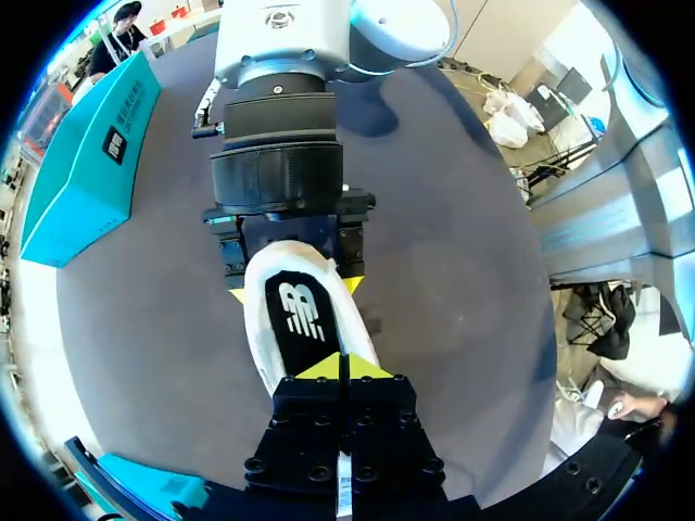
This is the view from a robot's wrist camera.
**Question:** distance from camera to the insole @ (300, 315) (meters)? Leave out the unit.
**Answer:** 0.202

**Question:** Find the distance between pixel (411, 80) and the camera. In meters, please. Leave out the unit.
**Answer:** 0.328

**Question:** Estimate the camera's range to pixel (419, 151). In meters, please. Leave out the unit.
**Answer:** 0.294

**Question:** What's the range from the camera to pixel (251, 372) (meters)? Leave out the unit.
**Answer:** 0.222

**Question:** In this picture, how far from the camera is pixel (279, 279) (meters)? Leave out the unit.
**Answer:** 0.203

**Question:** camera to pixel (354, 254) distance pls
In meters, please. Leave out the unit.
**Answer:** 0.190

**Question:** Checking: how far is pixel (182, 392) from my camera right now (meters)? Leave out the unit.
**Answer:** 0.203

